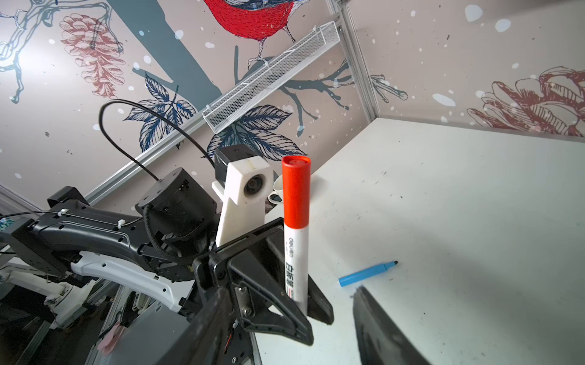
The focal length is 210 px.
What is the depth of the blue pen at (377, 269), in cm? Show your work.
Physical span ≈ 11.9 cm
Edges: (339, 283), (398, 262)
Span in pixels = √((398 - 339)² + (283 - 262)²) = 63 px
Depth = focal length × physical span / span in pixels = 210 × 11.9 / 63 = 39.7 cm
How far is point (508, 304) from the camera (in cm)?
28.6
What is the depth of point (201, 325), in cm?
6.9
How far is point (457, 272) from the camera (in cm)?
33.9
